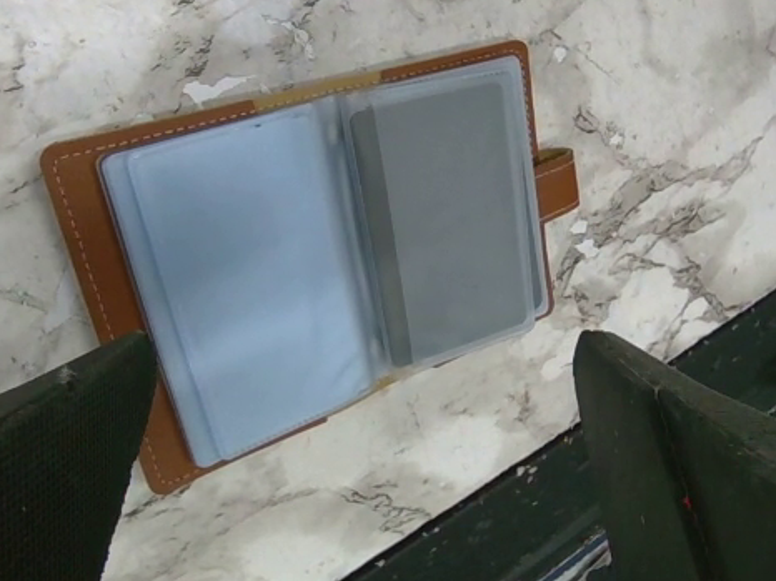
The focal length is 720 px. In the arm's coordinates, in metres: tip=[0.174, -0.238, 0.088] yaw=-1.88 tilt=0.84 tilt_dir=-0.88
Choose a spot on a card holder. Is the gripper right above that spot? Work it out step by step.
Card holder: at (302, 230)
Spot straight below the gripper: (249, 282)
Offset right in the image ≈ 0.017 m
Offset up in the image ≈ 0.014 m
Image right, in the arm's axes = (cos(yaw), sin(yaw)) = (cos(-1.88), sin(-1.88)) = (-0.304, -0.953)
Image up, in the arm's axes = (-sin(yaw), cos(yaw)) = (0.953, -0.304)
Move = offset right · image right + offset up · image up = 0.017 · (-0.304, -0.953) + 0.014 · (0.953, -0.304) = (0.008, -0.020) m
New position = tip + move = (0.174, -0.238) + (0.008, -0.020) = (0.182, -0.258) m
Distance to move = √(0.008² + (-0.020)²) = 0.022 m
Lined up (within 0.02 m)? 0.022 ≥ 0.02, so no
